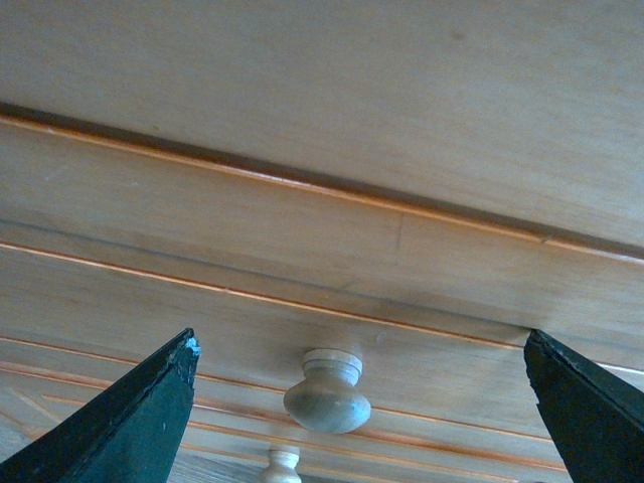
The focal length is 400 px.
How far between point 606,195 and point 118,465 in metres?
0.090

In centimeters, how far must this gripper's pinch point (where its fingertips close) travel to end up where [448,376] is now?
4.1

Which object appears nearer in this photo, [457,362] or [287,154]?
[287,154]

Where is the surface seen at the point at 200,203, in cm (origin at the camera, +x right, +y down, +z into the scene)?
(-2.2, -0.8, 7.3)

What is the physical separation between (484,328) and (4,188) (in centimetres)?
10.8

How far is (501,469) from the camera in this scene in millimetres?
207

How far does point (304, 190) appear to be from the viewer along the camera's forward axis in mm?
68

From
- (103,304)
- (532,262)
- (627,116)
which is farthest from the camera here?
(103,304)

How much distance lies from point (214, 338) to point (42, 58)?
0.278 feet

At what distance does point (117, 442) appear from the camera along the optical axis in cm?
6.6

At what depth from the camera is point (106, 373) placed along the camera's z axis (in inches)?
6.38

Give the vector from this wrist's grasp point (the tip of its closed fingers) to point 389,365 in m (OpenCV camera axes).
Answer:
(0.013, 0.014, 0.021)

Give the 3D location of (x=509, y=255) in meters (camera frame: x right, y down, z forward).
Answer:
(0.035, 0.002, 0.075)

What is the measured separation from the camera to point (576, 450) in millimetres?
83

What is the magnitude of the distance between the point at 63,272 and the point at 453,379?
11.4 cm

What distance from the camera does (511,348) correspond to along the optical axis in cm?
10.5

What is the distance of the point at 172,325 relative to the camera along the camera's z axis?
0.383 ft

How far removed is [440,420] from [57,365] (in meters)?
0.155

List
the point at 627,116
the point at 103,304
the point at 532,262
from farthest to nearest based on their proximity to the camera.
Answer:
1. the point at 103,304
2. the point at 532,262
3. the point at 627,116

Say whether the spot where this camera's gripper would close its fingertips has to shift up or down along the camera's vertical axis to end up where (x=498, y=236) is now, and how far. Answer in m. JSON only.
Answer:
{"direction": "up", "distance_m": 0.024}

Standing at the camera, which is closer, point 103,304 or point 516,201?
point 516,201

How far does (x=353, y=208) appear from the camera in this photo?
0.230 ft

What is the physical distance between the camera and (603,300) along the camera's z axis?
0.084 metres

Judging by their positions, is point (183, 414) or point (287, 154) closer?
point (287, 154)

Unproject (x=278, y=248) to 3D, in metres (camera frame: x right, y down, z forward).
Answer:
(-0.009, 0.000, 0.081)

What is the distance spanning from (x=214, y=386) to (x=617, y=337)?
0.438ft

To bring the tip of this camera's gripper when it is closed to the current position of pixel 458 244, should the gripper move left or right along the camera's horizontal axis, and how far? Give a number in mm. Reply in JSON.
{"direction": "right", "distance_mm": 17}
